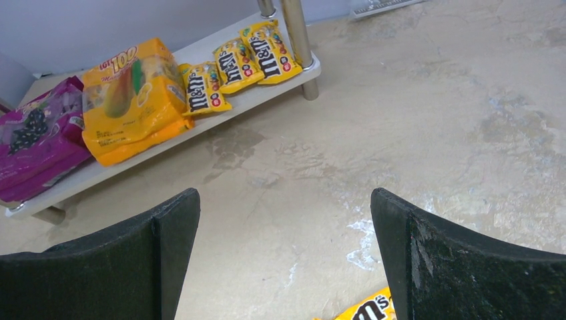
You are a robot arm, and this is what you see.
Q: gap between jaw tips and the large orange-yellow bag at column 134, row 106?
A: 330 mm
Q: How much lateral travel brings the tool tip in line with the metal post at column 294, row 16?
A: 8 mm to the right
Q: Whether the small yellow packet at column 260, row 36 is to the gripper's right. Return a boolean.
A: False
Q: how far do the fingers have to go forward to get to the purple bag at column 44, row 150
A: 163 mm
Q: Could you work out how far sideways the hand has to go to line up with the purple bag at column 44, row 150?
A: 312 mm to the left
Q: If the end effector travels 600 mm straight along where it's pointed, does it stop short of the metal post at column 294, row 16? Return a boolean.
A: False
